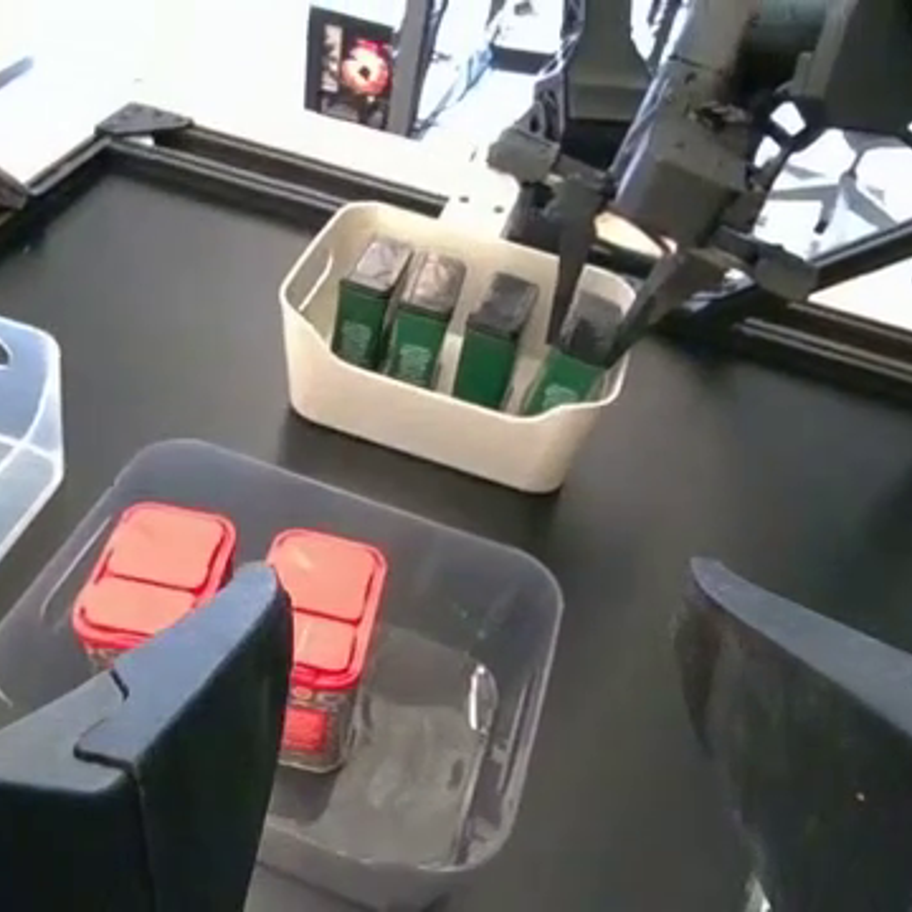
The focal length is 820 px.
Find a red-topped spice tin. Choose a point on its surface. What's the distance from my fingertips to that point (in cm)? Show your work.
Where the fingertips would meet: pixel (481, 607), depth: about 11.0 cm
Red-topped spice tin: pixel (163, 566), depth: about 31.7 cm
Ahead = object depth - fingertip depth = 31.7 - 11.0 = 20.7 cm
Right of the fingertips: about -10.4 cm
Down from the fingertips: about 2.1 cm
Straight-line distance = sqrt(ahead^2 + right^2 + down^2) = sqrt(20.7^2 + (-10.4)^2 + 2.1^2) = 23.3 cm
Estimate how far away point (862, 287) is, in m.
0.689
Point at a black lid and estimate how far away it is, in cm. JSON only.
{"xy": [502, 315], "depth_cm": 46.9}
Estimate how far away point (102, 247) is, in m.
0.603
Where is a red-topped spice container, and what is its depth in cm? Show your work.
Location: (333, 568)
Edges: (287, 763), (332, 537)
Size in pixels = sqrt((332 - 287)^2 + (763 - 537)^2) = 230 px
Physical size: about 9.8 cm
Depth = focal length * physical size / size in pixels = 820 * 9.8 / 230 = 34.9 cm
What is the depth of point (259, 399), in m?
0.515
